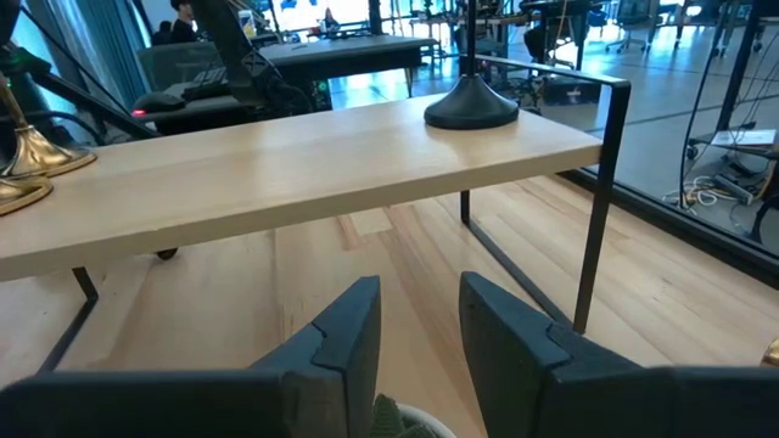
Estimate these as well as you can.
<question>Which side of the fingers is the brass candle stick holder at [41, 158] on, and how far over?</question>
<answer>left 253 mm</answer>
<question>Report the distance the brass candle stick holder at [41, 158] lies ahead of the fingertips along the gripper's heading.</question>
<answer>173 mm</answer>
